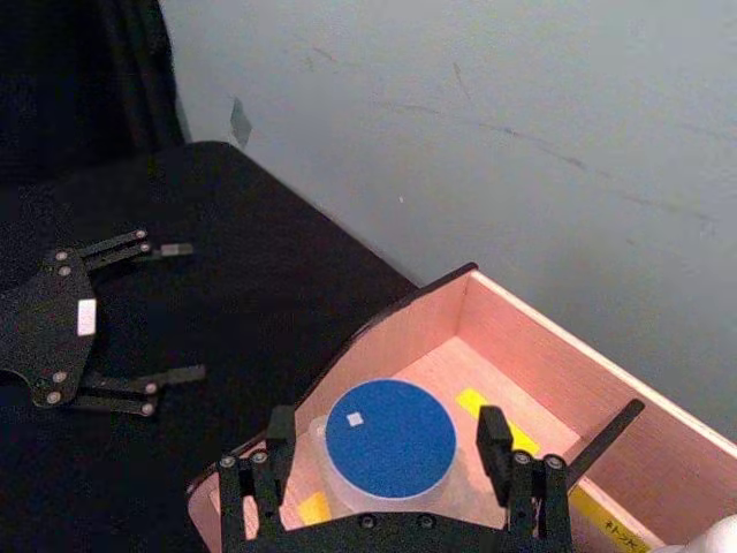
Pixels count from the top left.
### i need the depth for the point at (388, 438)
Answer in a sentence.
The point at (388, 438) is at a depth of 17.6 cm.

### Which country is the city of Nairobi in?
Nairobi is in Kenya.

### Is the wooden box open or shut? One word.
Open

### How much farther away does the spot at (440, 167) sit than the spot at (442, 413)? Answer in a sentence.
With the spot at (442, 413) set to zero depth, the spot at (440, 167) sits at 19.6 cm.

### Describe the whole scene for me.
A black two-fingered gripper is positioned over a container with a round blue lid, above a light wooden box with yellow strips in it. Another black gripper is visible at the left over a dark surface. A scuffed pale grey wall runs behind, with dark cloth at the top left.

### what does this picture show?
A wrist-camera view of a robot gripper around a blue-lidded container at an open wooden box, with a second gripper off to the left.

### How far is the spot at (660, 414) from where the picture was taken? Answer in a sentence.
As far as I can tell, the spot at (660, 414) is 19.9 cm from the camera.

